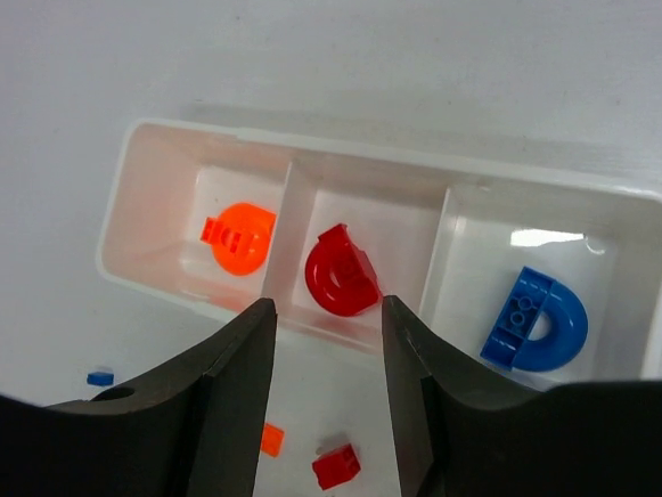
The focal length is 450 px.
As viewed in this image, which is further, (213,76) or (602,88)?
(213,76)

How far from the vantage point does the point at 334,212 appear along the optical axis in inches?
10.79

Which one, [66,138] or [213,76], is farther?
[66,138]

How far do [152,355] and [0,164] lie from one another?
24.8cm

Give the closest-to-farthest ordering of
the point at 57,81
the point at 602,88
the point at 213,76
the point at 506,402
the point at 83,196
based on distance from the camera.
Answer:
the point at 506,402, the point at 602,88, the point at 213,76, the point at 83,196, the point at 57,81

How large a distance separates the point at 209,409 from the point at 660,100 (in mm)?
251

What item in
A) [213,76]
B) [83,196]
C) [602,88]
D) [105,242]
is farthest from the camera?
[83,196]

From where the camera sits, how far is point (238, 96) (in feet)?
1.036

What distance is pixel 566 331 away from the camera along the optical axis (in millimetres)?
205

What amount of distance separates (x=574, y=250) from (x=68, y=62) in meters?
0.421

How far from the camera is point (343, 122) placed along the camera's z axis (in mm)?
282

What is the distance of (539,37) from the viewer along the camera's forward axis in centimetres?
24.0

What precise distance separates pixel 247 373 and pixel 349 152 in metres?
0.135

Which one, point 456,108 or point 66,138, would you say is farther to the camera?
point 66,138

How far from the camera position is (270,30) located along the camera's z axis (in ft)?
1.019

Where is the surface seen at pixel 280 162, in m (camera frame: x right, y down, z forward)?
(-0.029, -0.050, 0.264)

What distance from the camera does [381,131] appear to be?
0.891ft

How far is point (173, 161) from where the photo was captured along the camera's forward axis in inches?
11.82

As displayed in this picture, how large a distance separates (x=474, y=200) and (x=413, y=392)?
166 millimetres

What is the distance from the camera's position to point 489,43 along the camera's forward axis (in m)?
0.251

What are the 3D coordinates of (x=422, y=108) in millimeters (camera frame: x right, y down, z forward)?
(54, -82, 262)

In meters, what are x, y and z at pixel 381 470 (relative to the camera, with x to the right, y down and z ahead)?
(0.028, 0.125, 0.251)

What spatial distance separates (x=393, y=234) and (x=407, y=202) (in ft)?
0.065
